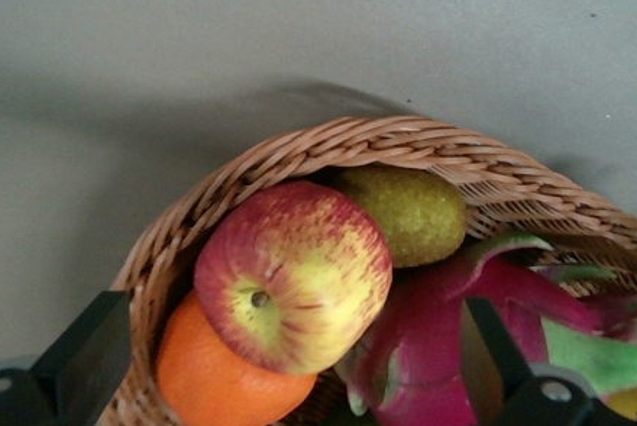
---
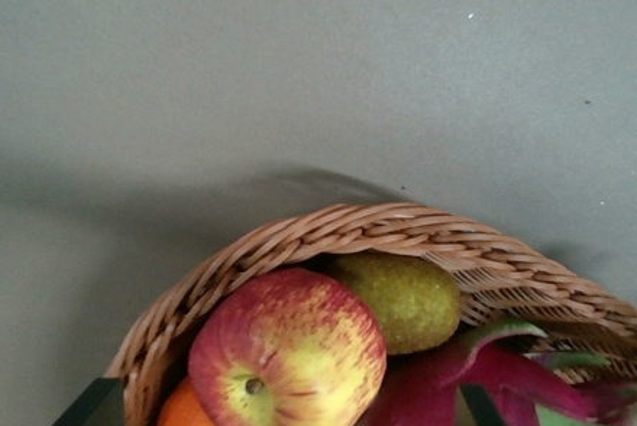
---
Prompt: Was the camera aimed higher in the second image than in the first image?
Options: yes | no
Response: yes

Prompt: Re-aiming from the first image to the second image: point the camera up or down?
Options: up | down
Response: up

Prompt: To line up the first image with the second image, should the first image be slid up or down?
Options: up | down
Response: down

